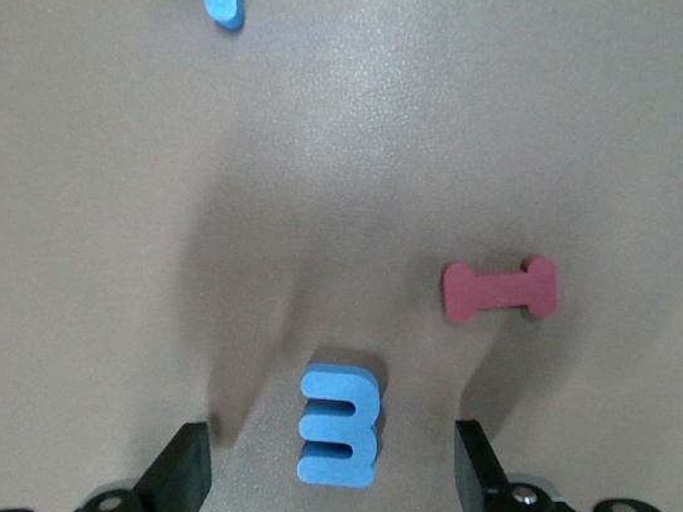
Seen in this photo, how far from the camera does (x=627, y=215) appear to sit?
0.137m

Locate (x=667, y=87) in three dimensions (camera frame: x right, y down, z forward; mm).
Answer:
(91, -47, 131)

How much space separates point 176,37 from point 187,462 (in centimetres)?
11.9

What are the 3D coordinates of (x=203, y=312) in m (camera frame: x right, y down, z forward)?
(-0.042, 0.017, 0.151)

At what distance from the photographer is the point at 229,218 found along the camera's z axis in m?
0.147

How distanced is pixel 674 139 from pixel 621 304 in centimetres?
4.9

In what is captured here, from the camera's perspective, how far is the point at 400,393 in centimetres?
15.0

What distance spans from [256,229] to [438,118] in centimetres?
6.2

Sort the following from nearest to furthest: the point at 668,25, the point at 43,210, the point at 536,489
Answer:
the point at 536,489 → the point at 668,25 → the point at 43,210

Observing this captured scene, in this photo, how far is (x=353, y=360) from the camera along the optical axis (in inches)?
5.91

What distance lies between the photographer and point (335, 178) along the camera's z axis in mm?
143

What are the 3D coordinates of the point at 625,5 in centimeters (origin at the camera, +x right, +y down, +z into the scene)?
(7.7, -6.8, 12.9)

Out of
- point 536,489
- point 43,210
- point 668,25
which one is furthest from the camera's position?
point 43,210

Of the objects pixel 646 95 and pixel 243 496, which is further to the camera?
pixel 243 496

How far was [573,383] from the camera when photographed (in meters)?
0.145

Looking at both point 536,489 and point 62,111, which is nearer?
point 536,489

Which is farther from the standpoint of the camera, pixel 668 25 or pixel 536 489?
pixel 668 25

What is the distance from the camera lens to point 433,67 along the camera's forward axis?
13.6 cm

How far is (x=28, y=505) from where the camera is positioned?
0.542ft

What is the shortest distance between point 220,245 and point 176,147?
0.031m

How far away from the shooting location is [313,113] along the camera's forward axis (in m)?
0.140

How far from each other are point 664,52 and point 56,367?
203mm

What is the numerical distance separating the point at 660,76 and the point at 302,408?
5.59 inches
